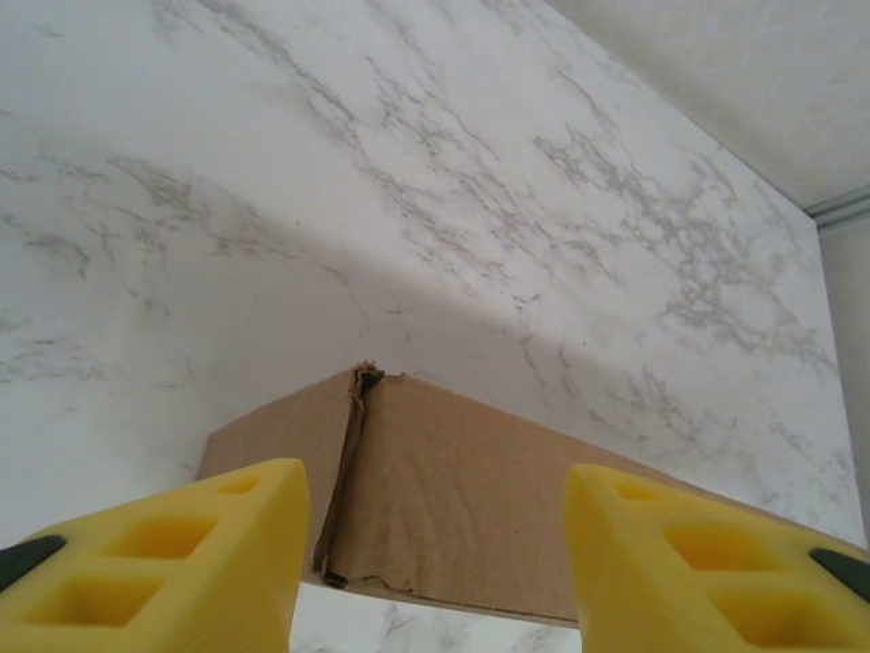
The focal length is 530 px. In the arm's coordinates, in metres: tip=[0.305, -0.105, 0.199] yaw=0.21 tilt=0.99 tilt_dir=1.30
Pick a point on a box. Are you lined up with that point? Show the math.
Box: at (439, 489)
Spot straight below the gripper: (351, 491)
Gap right in the image: about 0.023 m
Gap up in the image: about 0.001 m
Image right, in the arm's axes = (cos(yaw), sin(yaw)) = (cos(0.21), sin(0.21)) = (0.978, 0.208)
Image up, in the arm's axes = (-sin(yaw), cos(yaw)) = (-0.208, 0.978)
Move = gap right * image right + gap up * image up = 0.023 * (0.978, 0.208) + 0.001 * (-0.208, 0.978) = (0.022, 0.006) m
Goal = tip + move = (0.305, -0.105) + (0.022, 0.006) = (0.327, -0.099) m
Distance to move = sqrt(0.022^2 + 0.006^2) = 0.023 m
Lined up (within 0.02 m)? 0.023 >= 0.02, so no
